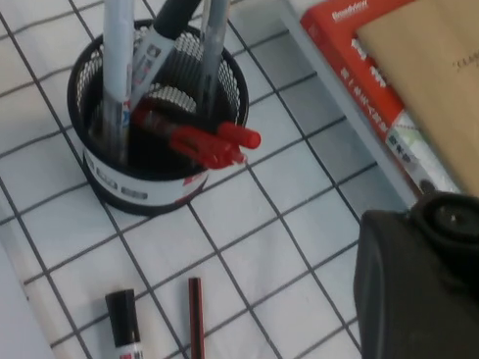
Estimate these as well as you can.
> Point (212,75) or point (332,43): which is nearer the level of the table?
point (332,43)
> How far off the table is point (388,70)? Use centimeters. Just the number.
5.4
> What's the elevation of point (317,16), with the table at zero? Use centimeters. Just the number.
5.0
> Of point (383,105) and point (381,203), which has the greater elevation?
point (383,105)
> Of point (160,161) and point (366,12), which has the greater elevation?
point (366,12)
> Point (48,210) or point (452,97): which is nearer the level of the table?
point (48,210)
